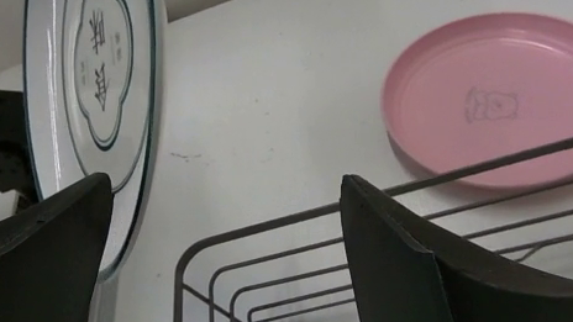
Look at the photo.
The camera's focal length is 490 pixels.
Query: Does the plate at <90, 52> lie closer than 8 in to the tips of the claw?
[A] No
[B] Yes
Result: [B]
